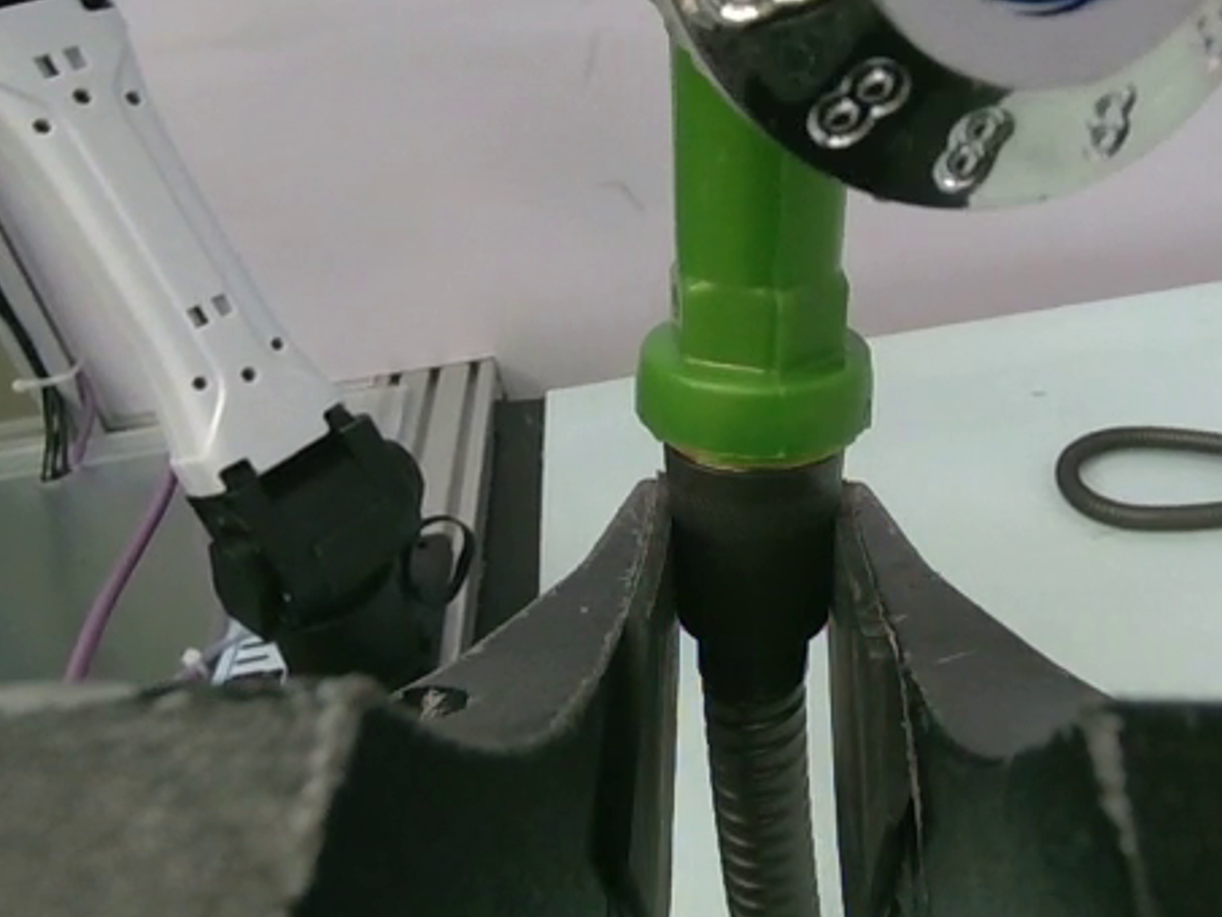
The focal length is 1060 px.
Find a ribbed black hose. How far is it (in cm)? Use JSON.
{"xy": [759, 748], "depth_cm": 13.3}
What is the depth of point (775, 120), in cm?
9.1
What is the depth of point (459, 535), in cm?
61.4
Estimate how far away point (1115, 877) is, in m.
0.040
